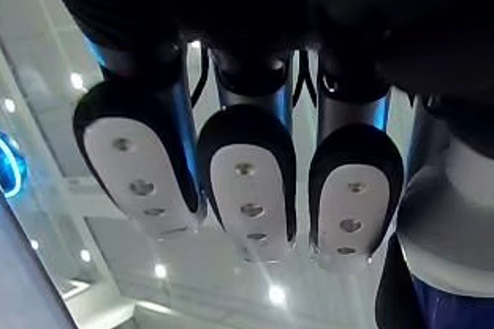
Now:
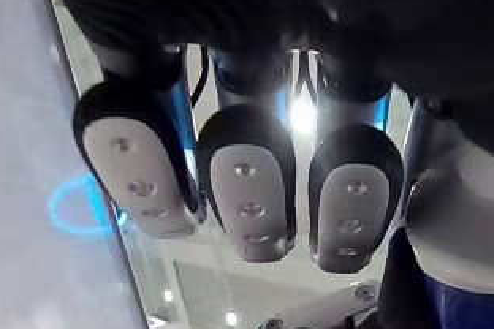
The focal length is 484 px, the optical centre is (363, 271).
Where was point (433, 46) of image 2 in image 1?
on the gripper
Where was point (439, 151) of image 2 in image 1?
on the gripper
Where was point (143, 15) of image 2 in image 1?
on the gripper
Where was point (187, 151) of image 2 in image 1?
on the gripper
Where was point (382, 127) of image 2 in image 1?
on the gripper
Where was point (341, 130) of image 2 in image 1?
on the gripper
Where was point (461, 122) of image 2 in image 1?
on the gripper
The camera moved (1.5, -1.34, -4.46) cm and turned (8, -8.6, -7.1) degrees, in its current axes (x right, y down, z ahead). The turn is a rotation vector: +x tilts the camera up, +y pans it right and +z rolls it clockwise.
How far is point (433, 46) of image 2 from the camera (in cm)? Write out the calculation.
Match in image 1: it moves with the camera, so can't triangulate
Estimated depth ≈ 5.8 cm
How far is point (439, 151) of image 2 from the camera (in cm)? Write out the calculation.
Match in image 1: it moves with the camera, so can't triangulate
Estimated depth ≈ 8.9 cm
